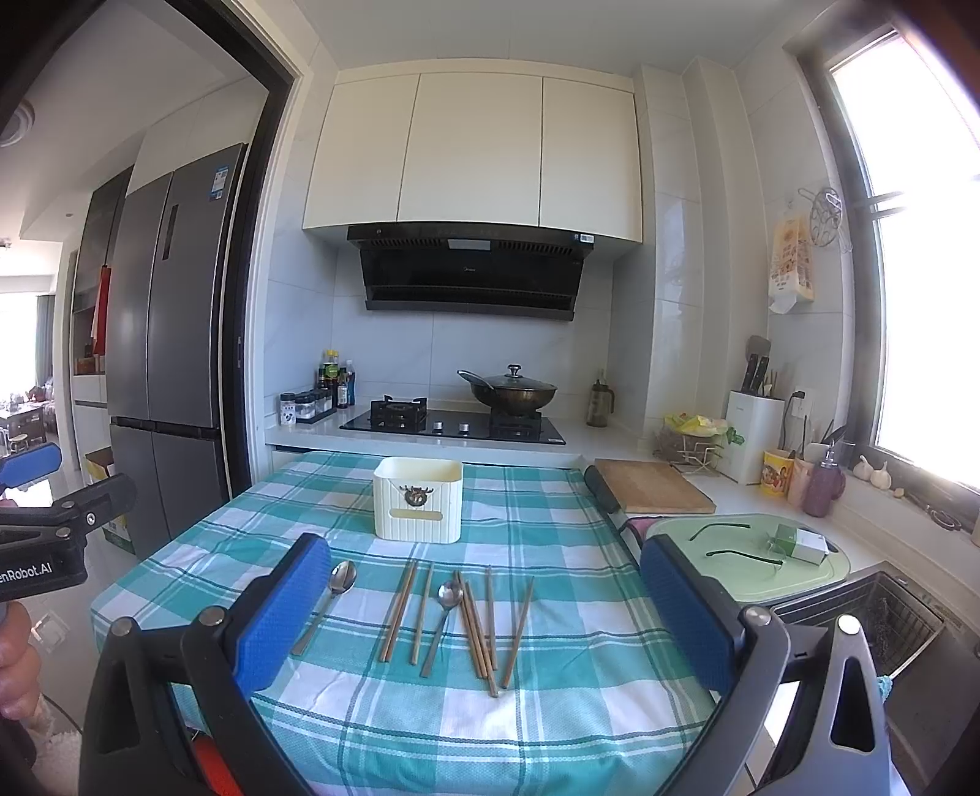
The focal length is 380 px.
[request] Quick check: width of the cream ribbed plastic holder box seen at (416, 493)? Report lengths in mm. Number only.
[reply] 159
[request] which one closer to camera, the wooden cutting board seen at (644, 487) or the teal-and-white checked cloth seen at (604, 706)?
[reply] teal-and-white checked cloth
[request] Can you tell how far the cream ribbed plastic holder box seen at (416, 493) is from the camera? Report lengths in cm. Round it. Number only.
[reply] 65
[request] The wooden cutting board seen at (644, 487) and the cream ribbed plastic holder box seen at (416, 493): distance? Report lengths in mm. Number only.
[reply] 500
